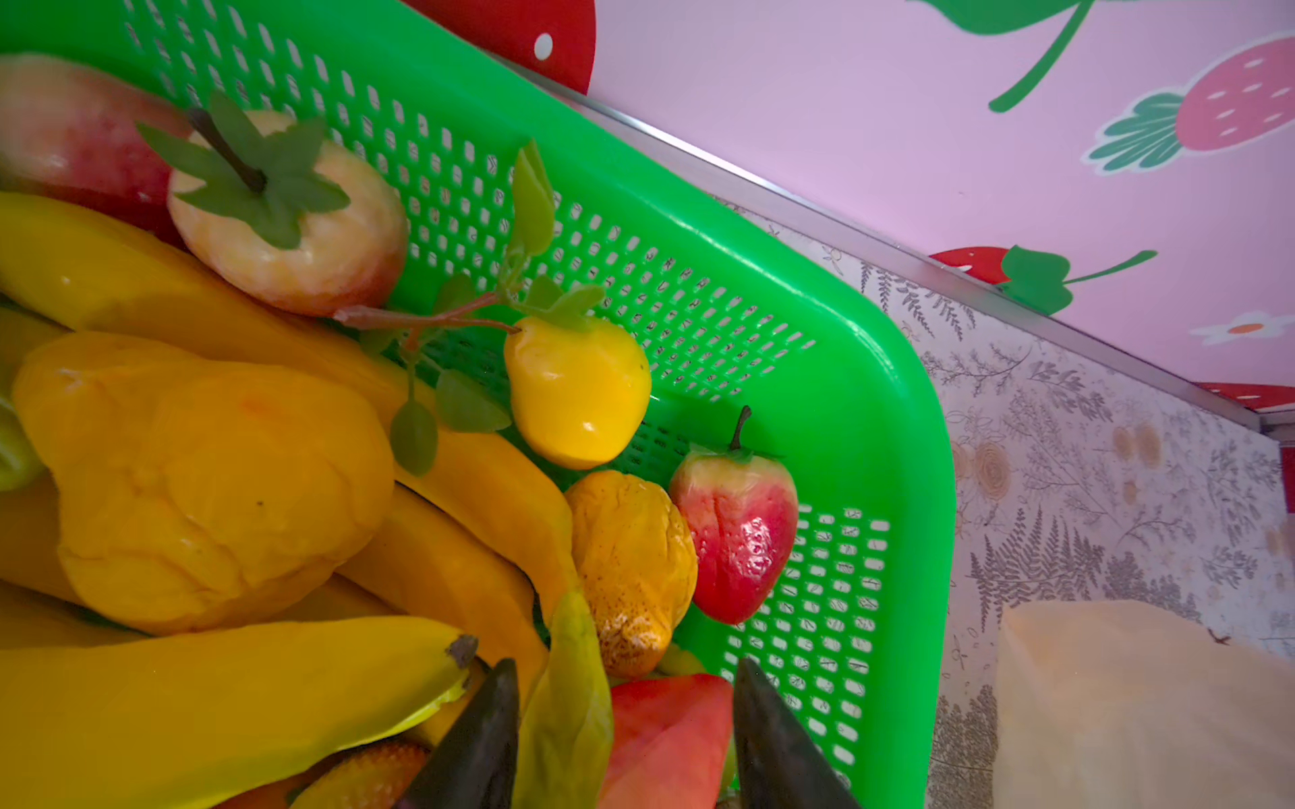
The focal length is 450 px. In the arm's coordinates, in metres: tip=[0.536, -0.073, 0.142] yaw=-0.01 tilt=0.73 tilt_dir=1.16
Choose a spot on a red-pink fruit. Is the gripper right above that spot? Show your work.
Red-pink fruit: at (666, 749)
Spot straight below the gripper: (624, 686)
Error right in the image ≈ 0.019 m
Error up in the image ≈ -0.023 m
Image right, in the arm's axes = (cos(yaw), sin(yaw)) = (cos(-0.01), sin(-0.01)) = (1.000, -0.010)
Image up, in the arm's axes = (-sin(yaw), cos(yaw)) = (0.010, 1.000)
Move = error right × image right + error up × image up = 0.019 × (1.000, -0.010) + (-0.023) × (0.010, 1.000) = (0.019, -0.023) m
Target = tip + move = (0.536, -0.073) + (0.019, -0.023) = (0.555, -0.096) m
Length of the move = √(0.019² + (-0.023)²) = 0.030 m
Lined up (within 0.02 m)? 0.030 ≥ 0.02, so no
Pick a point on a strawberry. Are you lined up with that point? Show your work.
Strawberry: at (739, 540)
Spot straight below the gripper: (624, 686)
Error right in the image ≈ 0.077 m
Error up in the image ≈ 0.024 m
Image right, in the arm's axes = (cos(yaw), sin(yaw)) = (cos(-0.01), sin(-0.01)) = (1.000, -0.010)
Image up, in the arm's axes = (-sin(yaw), cos(yaw)) = (0.010, 1.000)
Move = error right × image right + error up × image up = 0.077 × (1.000, -0.010) + 0.024 × (0.010, 1.000) = (0.077, 0.023) m
Target = tip + move = (0.536, -0.073) + (0.077, 0.023) = (0.613, -0.050) m
Length of the move = √(0.077² + 0.023²) = 0.080 m
Lined up (within 0.02 m)? 0.080 ≥ 0.02, so no
